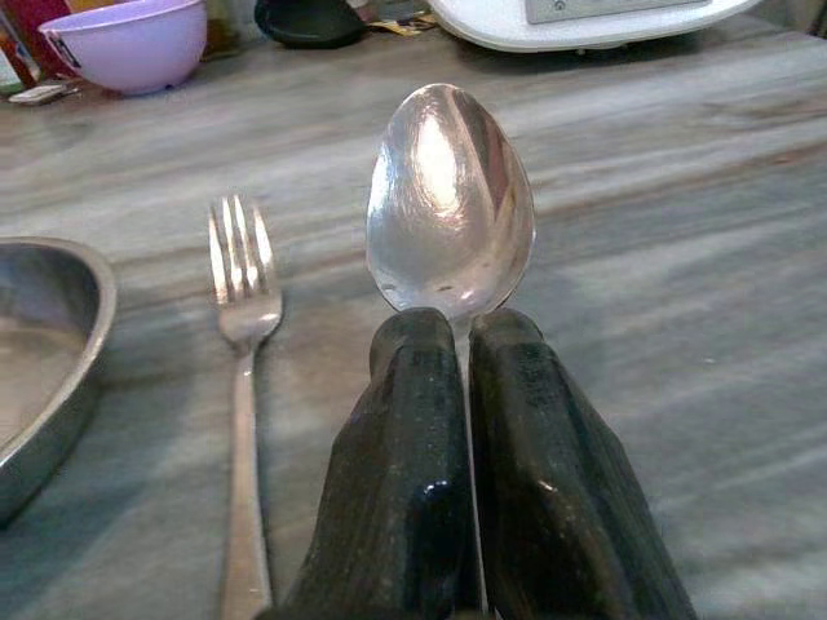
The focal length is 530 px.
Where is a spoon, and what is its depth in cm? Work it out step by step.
Position in the image: (452, 206)
Endpoints: (373, 186), (532, 219)
Size in the image = sqrt((532 - 373)**2 + (219 - 186)**2) = 162 px
True size ~ 4.1 cm
Depth = focal length * true size / size in the image = 530 * 4.1 / 162 = 13.4 cm
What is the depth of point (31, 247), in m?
0.181
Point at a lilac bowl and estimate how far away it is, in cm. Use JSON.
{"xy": [138, 45], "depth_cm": 43.3}
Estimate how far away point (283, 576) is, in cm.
11.0
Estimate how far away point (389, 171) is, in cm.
13.4
